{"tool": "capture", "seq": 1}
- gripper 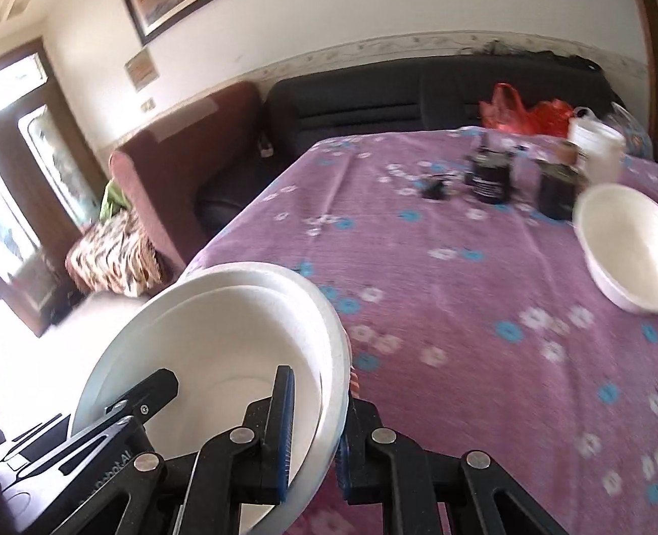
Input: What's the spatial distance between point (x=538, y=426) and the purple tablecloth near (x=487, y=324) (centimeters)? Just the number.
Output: 9.7
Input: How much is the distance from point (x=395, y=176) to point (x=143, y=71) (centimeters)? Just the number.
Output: 237.5
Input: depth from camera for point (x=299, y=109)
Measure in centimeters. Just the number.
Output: 144.0
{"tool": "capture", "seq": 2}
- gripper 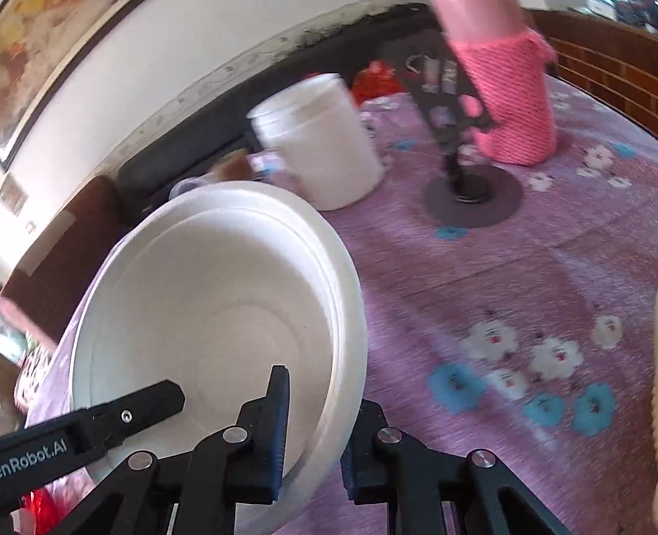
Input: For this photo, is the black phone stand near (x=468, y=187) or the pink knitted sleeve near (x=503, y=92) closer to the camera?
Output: pink knitted sleeve
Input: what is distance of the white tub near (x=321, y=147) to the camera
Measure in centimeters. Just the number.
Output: 23.3
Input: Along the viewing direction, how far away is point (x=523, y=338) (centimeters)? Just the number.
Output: 12.9
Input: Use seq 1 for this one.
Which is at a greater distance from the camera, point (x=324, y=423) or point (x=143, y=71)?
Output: point (x=143, y=71)
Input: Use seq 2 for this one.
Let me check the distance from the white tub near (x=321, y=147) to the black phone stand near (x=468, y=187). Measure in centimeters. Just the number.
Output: 11.8
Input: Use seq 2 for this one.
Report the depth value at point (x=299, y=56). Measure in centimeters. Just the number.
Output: 107.9
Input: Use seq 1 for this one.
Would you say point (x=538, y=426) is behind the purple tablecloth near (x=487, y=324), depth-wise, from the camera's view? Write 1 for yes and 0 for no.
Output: 0
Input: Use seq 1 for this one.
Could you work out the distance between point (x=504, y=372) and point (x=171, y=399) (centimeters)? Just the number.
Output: 22.8
